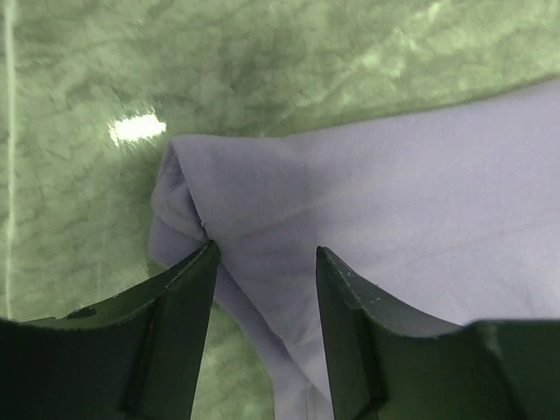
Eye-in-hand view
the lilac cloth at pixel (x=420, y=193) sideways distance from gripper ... right 8 cm
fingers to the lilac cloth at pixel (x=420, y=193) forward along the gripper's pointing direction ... 3 cm
